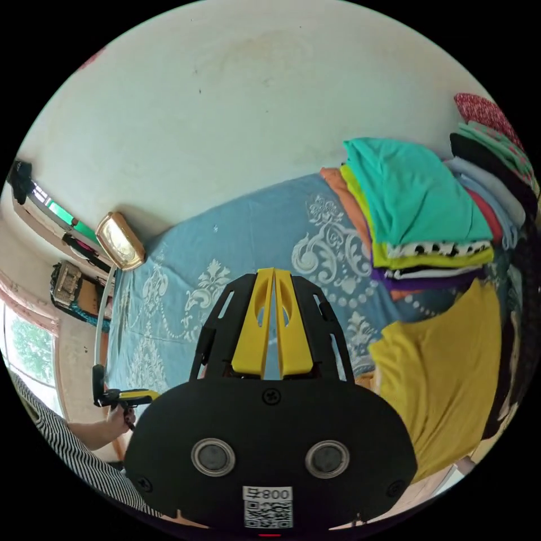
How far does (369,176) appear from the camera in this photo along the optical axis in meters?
0.29

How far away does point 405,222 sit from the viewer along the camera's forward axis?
20.8 centimetres

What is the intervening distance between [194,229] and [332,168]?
675mm

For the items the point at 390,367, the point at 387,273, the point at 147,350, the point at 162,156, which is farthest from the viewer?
the point at 147,350

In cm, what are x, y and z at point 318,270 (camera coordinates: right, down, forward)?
(12.6, -1.0, 42.6)

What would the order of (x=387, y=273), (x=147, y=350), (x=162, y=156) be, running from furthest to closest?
1. (x=147, y=350)
2. (x=162, y=156)
3. (x=387, y=273)

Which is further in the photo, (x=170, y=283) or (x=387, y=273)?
(x=170, y=283)

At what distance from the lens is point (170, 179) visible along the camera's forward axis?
0.55m

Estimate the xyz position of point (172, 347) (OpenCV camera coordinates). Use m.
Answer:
(-0.398, 0.291, 0.511)

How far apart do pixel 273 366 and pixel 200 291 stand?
0.37 m

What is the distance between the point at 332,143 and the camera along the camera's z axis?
45.1cm

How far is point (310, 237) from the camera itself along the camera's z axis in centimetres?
47.4

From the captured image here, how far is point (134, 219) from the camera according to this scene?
2.371 ft

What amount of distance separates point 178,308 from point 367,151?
836 millimetres

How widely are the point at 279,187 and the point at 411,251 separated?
56.3 centimetres

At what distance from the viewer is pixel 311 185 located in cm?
55.8

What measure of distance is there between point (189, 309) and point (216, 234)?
0.33 meters

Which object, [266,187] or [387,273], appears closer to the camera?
[387,273]

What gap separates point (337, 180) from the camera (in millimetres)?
456

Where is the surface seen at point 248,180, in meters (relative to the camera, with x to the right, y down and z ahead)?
(-0.104, -0.404, 0.613)

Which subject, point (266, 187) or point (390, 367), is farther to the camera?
point (266, 187)

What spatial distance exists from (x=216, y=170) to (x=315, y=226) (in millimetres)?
468

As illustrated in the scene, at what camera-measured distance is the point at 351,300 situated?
362 mm
